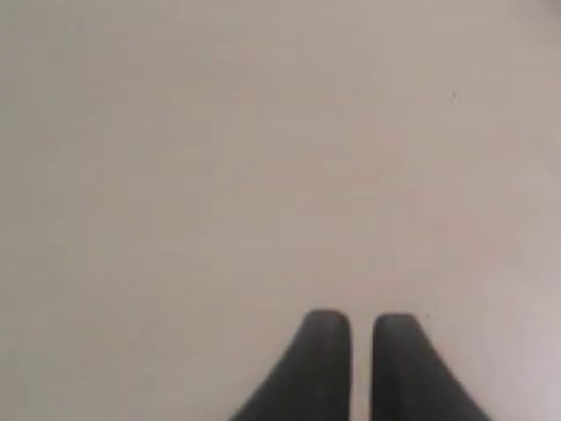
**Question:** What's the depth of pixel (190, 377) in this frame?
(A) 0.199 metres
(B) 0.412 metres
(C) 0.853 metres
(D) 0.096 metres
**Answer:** (B)

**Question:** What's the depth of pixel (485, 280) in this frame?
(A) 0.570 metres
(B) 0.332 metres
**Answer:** (A)

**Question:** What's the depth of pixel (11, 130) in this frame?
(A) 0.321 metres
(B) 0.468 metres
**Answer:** (B)

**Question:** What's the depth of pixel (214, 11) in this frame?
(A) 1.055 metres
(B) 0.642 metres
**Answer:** (B)

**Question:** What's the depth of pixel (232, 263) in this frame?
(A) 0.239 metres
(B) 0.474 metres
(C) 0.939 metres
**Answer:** (B)

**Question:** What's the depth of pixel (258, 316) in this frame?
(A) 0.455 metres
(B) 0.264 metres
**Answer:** (A)

